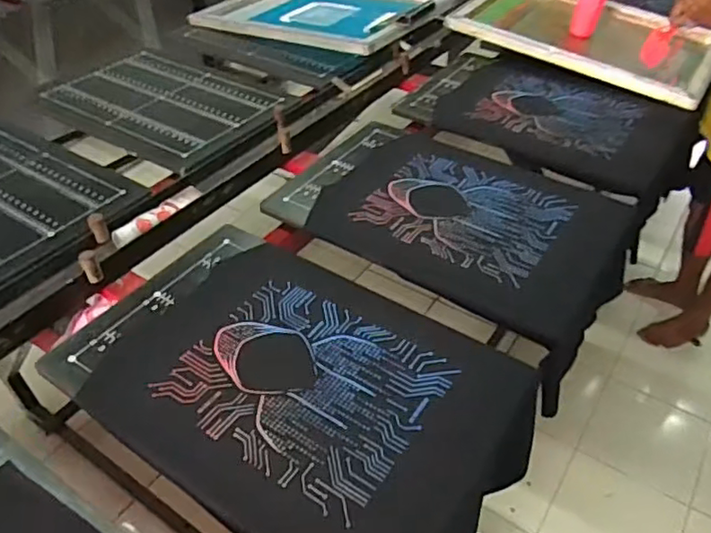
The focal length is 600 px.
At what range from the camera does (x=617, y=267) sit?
120.2 cm

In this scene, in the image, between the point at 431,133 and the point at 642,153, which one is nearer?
the point at 642,153

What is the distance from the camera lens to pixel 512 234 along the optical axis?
1111mm

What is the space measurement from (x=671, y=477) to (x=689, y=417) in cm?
22.1

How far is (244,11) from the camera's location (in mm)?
2065

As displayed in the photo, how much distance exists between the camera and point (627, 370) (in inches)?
84.94

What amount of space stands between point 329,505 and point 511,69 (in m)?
1.386

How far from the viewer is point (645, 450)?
2.130 metres

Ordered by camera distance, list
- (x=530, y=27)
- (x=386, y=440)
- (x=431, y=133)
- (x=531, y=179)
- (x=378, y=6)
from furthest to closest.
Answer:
(x=378, y=6) → (x=530, y=27) → (x=431, y=133) → (x=531, y=179) → (x=386, y=440)

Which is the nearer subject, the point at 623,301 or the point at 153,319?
the point at 153,319

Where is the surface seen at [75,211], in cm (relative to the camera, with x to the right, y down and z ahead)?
(-54.6, -10.8, 117.5)

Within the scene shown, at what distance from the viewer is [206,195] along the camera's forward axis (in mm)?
1173

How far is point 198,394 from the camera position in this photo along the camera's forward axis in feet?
2.740

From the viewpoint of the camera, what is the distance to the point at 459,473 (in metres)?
0.774

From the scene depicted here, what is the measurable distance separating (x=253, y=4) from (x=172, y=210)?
124.2cm

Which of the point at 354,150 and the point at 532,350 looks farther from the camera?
the point at 354,150

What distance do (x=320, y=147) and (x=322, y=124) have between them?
10.4 cm

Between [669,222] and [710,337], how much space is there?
66.6 centimetres

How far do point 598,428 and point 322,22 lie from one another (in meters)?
1.668

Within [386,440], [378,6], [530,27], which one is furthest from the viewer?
[378,6]

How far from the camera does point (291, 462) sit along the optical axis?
75.2 cm

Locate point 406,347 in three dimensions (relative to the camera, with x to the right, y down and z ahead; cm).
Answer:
(7.6, 12.2, 89.9)

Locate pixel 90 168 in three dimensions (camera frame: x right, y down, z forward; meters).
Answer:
(-0.581, -0.215, 1.317)
